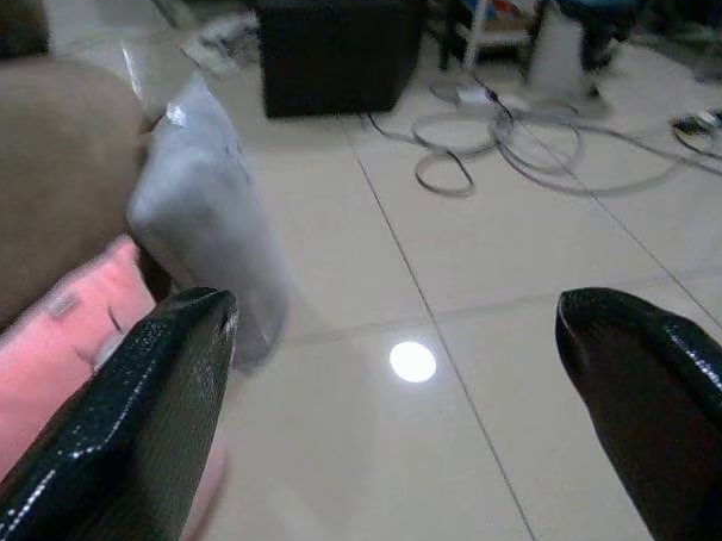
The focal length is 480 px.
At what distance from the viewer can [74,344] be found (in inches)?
16.00

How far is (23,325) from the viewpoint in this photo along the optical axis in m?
0.40

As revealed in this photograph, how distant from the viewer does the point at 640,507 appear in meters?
0.08

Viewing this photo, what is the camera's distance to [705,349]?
7.0 cm

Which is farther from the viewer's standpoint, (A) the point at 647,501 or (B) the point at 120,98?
(B) the point at 120,98

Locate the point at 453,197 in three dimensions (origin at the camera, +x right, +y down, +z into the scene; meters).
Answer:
(0.222, -0.177, 1.174)

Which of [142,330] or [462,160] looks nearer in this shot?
[142,330]

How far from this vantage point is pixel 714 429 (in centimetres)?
6.2

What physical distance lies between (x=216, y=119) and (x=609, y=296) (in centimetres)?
63.8

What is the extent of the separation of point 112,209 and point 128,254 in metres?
0.11

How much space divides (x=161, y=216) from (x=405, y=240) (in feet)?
2.01

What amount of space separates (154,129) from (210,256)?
0.596 feet

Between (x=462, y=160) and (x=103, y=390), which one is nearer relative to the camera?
(x=103, y=390)

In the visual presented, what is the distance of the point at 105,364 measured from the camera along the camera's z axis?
6.6cm

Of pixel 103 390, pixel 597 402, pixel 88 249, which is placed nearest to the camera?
pixel 103 390

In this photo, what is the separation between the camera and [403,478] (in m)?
0.70

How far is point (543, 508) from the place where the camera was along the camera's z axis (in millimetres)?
689

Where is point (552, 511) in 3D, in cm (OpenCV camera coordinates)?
(26.9, 34.0, 68.7)

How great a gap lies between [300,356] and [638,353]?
2.560 ft

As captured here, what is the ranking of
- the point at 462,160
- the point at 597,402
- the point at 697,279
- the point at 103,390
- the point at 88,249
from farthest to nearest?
1. the point at 462,160
2. the point at 697,279
3. the point at 88,249
4. the point at 597,402
5. the point at 103,390

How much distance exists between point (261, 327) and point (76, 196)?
33.8cm

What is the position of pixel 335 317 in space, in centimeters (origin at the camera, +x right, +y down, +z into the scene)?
(-4.8, 8.7, 89.3)

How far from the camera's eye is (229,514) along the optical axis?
25.46 inches
